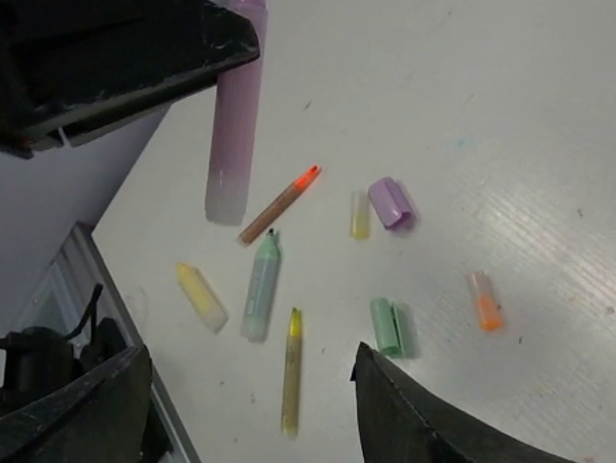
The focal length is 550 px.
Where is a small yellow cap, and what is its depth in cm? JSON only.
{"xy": [360, 214], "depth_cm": 45.1}
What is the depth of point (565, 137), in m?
0.355
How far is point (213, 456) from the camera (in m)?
0.499
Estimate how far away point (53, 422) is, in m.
0.092
